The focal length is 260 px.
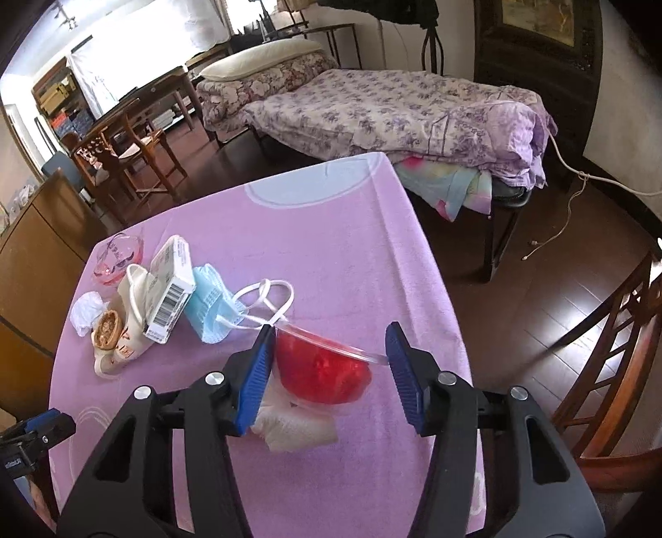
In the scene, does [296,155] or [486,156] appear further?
[296,155]

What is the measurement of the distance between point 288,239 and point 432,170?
17.80 inches

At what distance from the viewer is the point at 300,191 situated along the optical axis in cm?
23.3

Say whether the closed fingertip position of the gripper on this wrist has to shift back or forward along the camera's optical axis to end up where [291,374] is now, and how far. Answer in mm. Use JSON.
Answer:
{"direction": "back", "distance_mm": 30}

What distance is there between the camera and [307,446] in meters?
0.09

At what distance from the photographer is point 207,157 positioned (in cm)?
153.6

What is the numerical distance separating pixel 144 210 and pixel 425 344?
1.81 metres

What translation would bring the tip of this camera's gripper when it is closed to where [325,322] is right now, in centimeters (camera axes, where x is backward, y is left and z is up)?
(-2.3, 0.6, 0.2)

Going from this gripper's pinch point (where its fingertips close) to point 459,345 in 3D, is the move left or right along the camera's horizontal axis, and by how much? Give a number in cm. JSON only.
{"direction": "right", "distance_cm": 7.1}

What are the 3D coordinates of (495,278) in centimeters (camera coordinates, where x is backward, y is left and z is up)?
(-65.2, -48.9, -4.0)

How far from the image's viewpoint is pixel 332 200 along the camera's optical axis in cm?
21.7

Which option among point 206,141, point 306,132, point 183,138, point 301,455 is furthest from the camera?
point 183,138

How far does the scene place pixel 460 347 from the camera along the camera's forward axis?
125 mm

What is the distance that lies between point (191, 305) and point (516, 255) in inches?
34.48

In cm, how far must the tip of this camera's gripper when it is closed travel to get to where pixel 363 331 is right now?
2.3

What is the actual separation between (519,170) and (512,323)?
411 mm

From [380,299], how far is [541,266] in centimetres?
81.6

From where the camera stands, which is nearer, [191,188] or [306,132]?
[306,132]

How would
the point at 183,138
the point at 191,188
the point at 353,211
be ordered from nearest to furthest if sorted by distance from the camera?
1. the point at 353,211
2. the point at 191,188
3. the point at 183,138

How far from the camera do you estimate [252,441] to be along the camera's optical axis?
114mm

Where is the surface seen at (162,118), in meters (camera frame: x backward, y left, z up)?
(-2.227, 2.091, 1.815)

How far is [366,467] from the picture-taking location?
0.10m

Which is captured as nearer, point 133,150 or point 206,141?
point 133,150

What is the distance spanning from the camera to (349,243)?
0.18 m

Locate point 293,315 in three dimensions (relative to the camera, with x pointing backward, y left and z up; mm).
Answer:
(-159, 25, -32)

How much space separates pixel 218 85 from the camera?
97.2 cm

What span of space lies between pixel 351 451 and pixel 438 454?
7.9 centimetres
